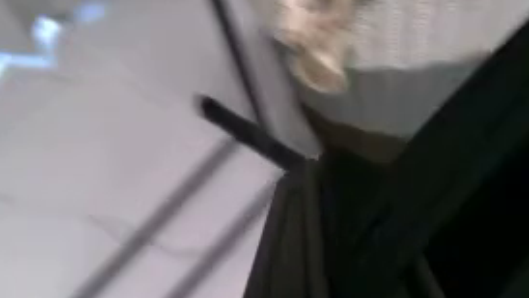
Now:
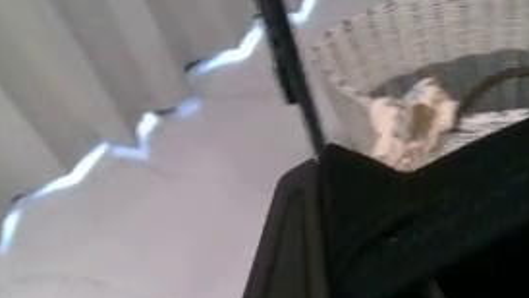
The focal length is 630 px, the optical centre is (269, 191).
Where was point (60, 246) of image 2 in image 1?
out of view
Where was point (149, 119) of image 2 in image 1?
[49, 24]
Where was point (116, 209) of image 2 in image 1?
[21, 122]
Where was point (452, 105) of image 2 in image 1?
out of view
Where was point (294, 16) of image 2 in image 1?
out of view
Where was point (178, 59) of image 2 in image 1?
out of view
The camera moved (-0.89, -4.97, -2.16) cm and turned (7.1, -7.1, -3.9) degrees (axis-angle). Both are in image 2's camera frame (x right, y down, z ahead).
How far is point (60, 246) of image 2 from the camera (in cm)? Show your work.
In image 1: out of view, so can't triangulate
Depth ≈ 142.5 cm
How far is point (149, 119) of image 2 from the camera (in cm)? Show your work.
In image 1: (49, 24)
Lens distortion: small
With the camera's turn undone = (49, 24) rotated by (-7.1, 7.1, 3.9) degrees = (146, 98)
Disparity in y = 98 − 119 = -21 px
Pixels from centre = 98 − 191 = -93 px
Depth = (focal length × move down − pixels from centre × move ahead) ÷ disparity = (630 × (-4.97) − (-93) × (-2.16)) ÷ (-21) = (-3131.1 − 200.88) ÷ (-21) = -3331.98 ÷ (-21) = 158.7 cm
